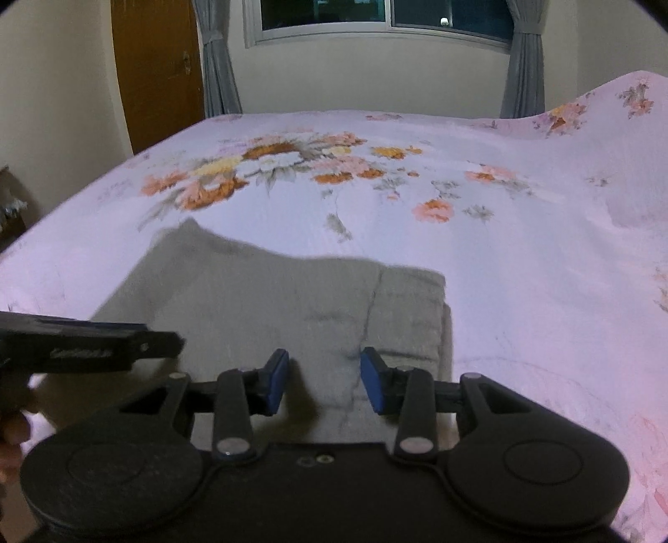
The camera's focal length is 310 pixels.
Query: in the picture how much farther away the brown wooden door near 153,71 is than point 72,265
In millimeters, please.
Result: 1284mm
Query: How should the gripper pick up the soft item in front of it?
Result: Pinch a folded edge of the cloth firmly between the jaws and lift slowly so it doesn't slip or come unfolded.
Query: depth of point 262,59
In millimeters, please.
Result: 1558mm
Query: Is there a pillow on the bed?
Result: No, none is visible.
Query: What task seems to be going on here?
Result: The grippers seem to be folding or handling a grey cloth on a bed.
